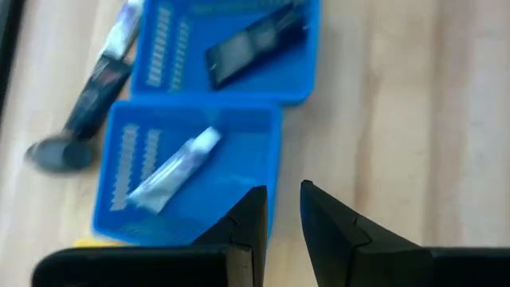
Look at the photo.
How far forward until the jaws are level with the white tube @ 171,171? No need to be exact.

11 centimeters

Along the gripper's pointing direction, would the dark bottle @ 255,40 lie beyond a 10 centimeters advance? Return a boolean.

true

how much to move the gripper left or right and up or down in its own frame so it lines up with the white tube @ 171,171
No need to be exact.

left: 9 centimeters / down: 4 centimeters

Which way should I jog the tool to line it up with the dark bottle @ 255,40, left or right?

left

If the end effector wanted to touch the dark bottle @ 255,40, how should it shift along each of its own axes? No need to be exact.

left: 1 centimeter / up: 7 centimeters / forward: 14 centimeters

